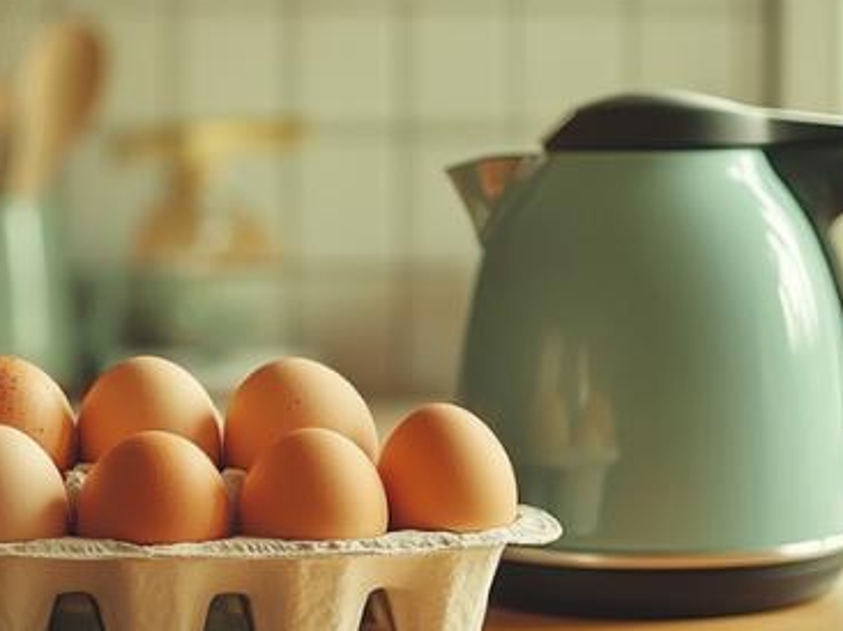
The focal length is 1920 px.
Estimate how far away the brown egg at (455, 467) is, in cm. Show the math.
Edge pixels: (377, 467), (514, 467)
Physical span ~ 5.1 cm
Span in the image = 514 - 377 = 137 px
Depth = focal length * physical span / span in the image = 1920 * 5.1 / 137 = 71.5 cm
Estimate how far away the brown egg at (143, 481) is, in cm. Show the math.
Edge pixels: (74, 504), (230, 504)
Physical span ~ 5.6 cm
Span in the image = 230 - 74 = 156 px
Depth = focal length * physical span / span in the image = 1920 * 5.6 / 156 = 68.9 cm
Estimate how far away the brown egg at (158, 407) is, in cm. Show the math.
Edge pixels: (77, 416), (220, 417)
Physical span ~ 5.9 cm
Span in the image = sqrt((220 - 77)**2 + (417 - 416)**2) = 143 px
Depth = focal length * physical span / span in the image = 1920 * 5.9 / 143 = 79.2 cm
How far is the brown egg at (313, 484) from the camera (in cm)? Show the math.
Edge pixels: (238, 493), (386, 492)
Physical span ~ 5.3 cm
Span in the image = sqrt((386 - 238)**2 + (493 - 492)**2) = 148 px
Depth = focal length * physical span / span in the image = 1920 * 5.3 / 148 = 68.8 cm
